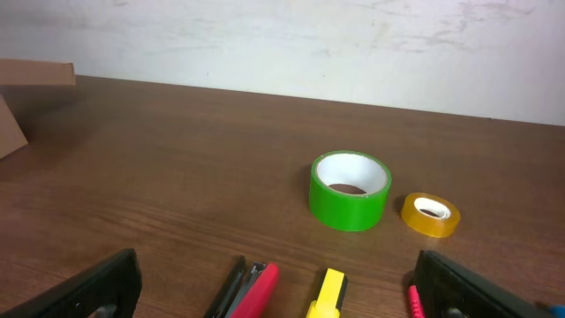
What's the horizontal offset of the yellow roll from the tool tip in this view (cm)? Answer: Right: 17.2 cm
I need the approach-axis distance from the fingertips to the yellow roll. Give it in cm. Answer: 20.1 cm
